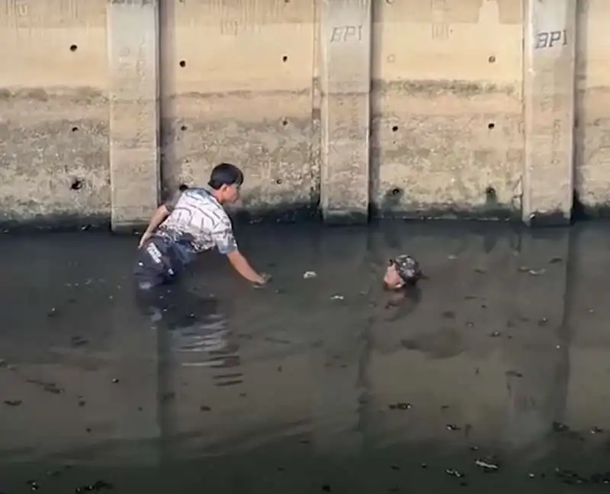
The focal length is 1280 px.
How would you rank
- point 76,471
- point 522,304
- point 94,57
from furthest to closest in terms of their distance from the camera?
point 94,57 → point 522,304 → point 76,471

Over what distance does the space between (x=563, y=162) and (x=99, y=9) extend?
13.3 feet

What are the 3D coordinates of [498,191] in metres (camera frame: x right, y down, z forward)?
(1.68, -0.48, 11.12)

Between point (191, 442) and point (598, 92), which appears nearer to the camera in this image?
point (191, 442)

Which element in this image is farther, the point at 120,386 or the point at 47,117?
the point at 47,117

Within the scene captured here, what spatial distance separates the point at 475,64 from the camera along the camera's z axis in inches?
432

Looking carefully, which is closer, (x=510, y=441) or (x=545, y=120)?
(x=510, y=441)

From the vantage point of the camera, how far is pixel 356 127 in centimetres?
1068

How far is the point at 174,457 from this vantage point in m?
5.96

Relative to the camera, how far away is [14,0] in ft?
33.6

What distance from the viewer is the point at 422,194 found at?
36.5 feet

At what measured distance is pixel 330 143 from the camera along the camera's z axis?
10.7 m

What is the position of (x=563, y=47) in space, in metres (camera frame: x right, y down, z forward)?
(2.15, -1.65, 10.64)

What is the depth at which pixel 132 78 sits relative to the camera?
33.7ft

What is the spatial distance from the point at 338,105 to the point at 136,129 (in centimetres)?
168

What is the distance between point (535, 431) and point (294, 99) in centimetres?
513

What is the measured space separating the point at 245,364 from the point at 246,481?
1634 millimetres

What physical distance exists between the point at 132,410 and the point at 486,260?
402 cm

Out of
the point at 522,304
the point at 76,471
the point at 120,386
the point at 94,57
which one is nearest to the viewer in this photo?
the point at 76,471

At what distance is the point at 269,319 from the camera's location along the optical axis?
811 cm

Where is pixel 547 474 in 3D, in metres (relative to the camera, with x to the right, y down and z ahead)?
(1.09, 1.03, 5.79)

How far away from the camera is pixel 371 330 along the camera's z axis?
7.94 metres

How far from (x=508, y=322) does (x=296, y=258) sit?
2.21 metres
